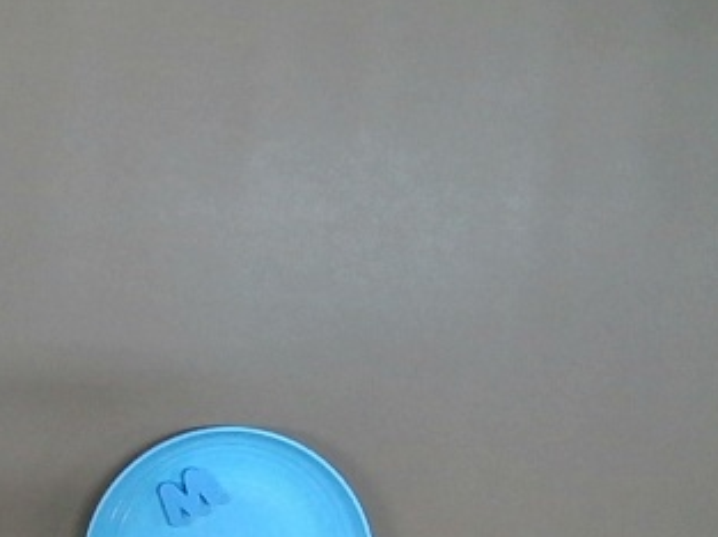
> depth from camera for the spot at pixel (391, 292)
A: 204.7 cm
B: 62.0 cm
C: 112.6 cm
B
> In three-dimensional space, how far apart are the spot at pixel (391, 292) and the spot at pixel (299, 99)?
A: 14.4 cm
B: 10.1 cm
A
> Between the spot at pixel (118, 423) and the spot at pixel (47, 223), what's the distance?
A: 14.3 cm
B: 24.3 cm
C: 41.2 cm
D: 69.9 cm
A
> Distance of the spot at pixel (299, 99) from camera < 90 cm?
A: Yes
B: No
A
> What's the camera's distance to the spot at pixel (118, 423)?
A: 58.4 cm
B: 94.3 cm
A
